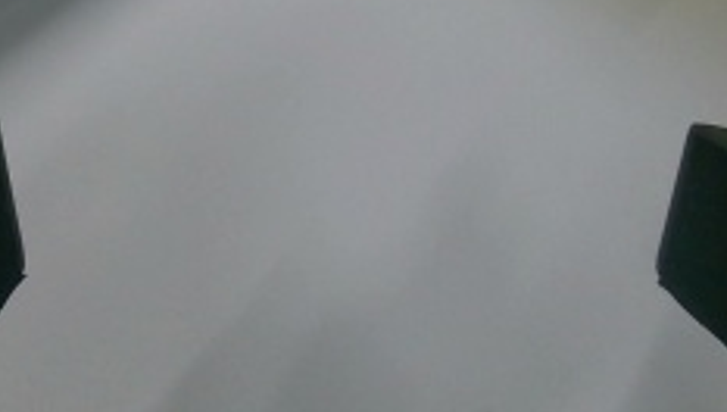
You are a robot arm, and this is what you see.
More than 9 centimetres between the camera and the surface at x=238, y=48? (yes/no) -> Yes
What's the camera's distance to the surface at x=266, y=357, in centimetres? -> 14.2 centimetres
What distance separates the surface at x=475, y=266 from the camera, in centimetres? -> 15.4 centimetres
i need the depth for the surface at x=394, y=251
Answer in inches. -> 6.1 inches
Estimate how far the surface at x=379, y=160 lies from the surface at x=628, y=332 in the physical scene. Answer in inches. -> 2.6 inches
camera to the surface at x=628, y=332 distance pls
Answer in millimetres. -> 149 millimetres
